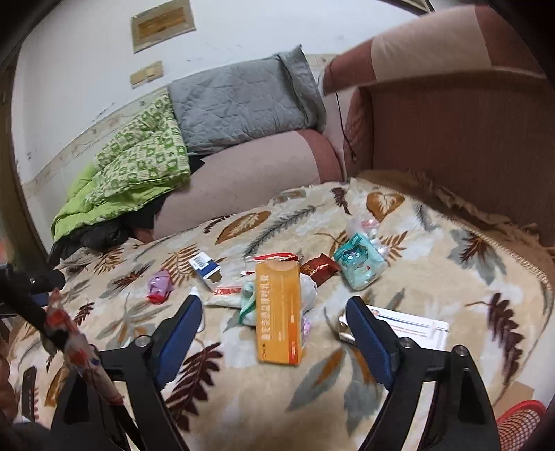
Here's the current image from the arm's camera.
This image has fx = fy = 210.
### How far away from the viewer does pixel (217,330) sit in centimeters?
26.1 centimetres

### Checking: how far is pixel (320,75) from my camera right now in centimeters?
78.0 centimetres

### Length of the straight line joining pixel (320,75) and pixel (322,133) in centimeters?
35.7 centimetres

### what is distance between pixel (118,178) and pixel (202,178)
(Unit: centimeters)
30.1 centimetres

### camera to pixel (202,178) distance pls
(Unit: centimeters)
65.1 centimetres

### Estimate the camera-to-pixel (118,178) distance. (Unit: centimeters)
55.4 centimetres

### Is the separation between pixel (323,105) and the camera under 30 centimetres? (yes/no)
No

